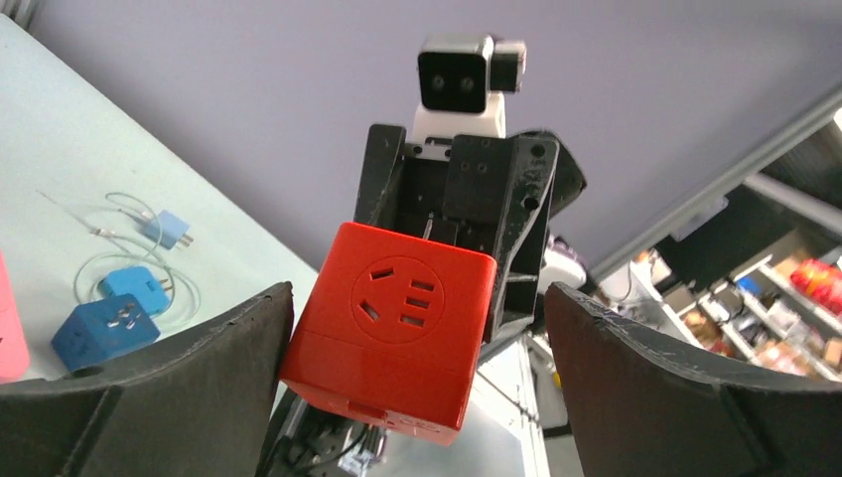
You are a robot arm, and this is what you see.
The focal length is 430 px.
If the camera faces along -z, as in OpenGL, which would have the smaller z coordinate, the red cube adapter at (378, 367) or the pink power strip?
The pink power strip
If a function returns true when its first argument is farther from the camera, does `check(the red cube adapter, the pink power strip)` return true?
No
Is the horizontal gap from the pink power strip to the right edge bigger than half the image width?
Yes
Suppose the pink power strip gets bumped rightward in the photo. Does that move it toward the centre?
Yes
